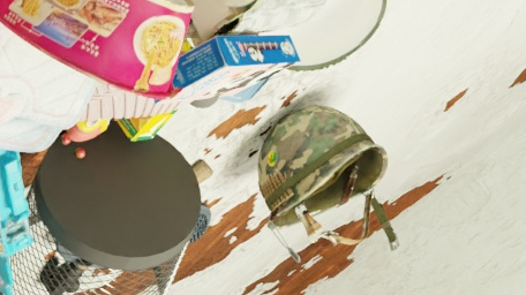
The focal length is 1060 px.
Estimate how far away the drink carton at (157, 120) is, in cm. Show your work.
Opposite edges: (194, 44), (121, 130)
True size parallel to the image plane ≈ 12.6 cm
Size in pixels = √((194 − 121)² + (130 − 44)²) = 113 px
Depth = focal length × true size / size in pixels = 1060 × 12.6 / 113 = 118.2 cm
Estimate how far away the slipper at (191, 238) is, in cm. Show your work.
Opposite edges: (49, 260), (211, 216)
True size parallel to the image plane ≈ 24.0 cm
Size in pixels = √((211 − 49)² + (260 − 216)²) = 168 px
Depth = focal length × true size / size in pixels = 1060 × 24.0 / 168 = 151.4 cm
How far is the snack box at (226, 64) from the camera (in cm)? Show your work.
Opposite edges: (169, 96), (293, 41)
True size parallel to the image plane ≈ 13.0 cm
Size in pixels = √((293 − 169)² + (96 − 41)²) = 136 px
Depth = focal length × true size / size in pixels = 1060 × 13.0 / 136 = 101.3 cm
